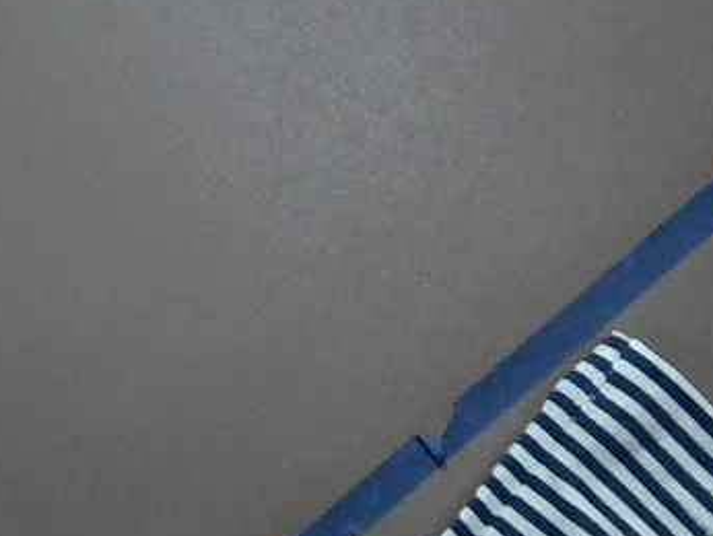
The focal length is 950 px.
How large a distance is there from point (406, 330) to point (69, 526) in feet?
0.323

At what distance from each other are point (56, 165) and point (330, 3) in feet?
0.305

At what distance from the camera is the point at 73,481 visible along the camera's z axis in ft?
0.787

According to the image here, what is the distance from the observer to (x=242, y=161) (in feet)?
0.872

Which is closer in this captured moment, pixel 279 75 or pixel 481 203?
pixel 481 203

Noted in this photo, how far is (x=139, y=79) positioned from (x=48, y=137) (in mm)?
32

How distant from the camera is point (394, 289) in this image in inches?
9.63

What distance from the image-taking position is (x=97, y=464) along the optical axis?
240 mm

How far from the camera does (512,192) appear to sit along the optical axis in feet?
0.818

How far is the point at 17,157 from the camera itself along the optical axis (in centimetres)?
27.9

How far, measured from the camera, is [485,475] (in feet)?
0.734

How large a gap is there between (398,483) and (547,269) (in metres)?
0.065

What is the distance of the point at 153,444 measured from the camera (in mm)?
240

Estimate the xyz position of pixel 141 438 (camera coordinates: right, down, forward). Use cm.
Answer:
(-5.5, 4.4, 24.1)

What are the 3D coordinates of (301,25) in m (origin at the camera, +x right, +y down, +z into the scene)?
(-0.016, -0.070, 0.279)

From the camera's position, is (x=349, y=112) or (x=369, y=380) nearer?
(x=369, y=380)

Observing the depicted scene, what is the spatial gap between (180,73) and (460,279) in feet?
0.346

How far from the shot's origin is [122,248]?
262 mm

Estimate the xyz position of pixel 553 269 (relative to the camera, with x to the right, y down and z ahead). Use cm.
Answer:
(4.9, 0.0, 24.0)
